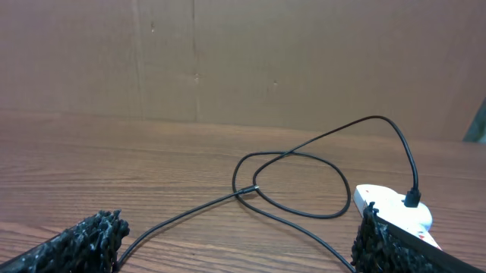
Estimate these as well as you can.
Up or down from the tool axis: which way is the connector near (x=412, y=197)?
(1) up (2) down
2
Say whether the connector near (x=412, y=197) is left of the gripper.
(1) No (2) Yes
1
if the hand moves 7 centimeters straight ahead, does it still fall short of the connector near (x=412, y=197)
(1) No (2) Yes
2
